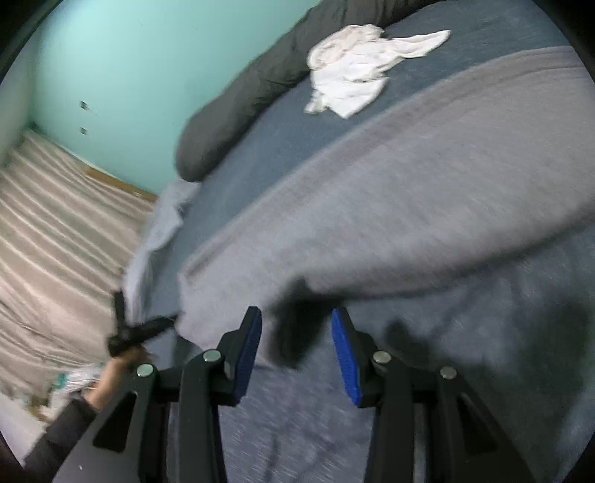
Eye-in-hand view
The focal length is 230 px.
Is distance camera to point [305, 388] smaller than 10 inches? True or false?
true
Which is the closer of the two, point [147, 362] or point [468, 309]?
Point [468, 309] is closer to the camera.
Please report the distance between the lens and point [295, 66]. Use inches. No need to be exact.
I'd estimate 21 inches.
